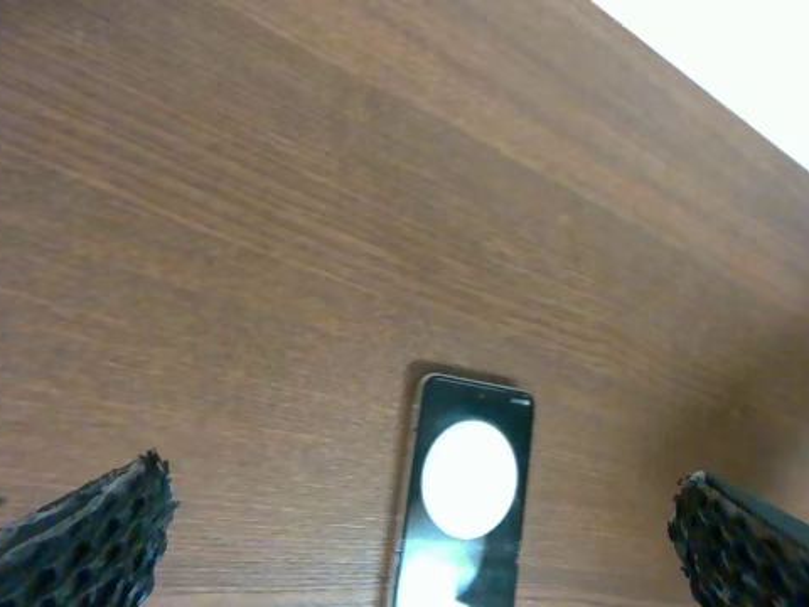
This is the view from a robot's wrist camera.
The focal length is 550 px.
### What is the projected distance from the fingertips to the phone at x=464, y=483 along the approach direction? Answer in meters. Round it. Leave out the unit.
0.13

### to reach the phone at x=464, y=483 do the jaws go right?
Yes.

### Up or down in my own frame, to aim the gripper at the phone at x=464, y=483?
down

